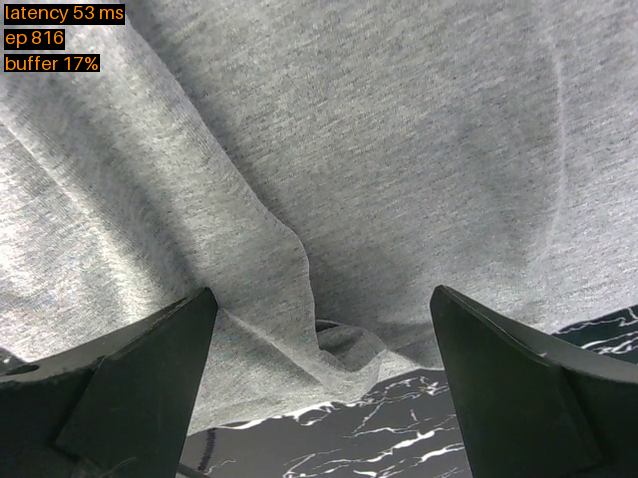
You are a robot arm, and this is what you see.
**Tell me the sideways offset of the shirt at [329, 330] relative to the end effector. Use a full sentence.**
For the fingers to line up with the shirt at [329, 330], the hand should shift 0.004 m to the right.

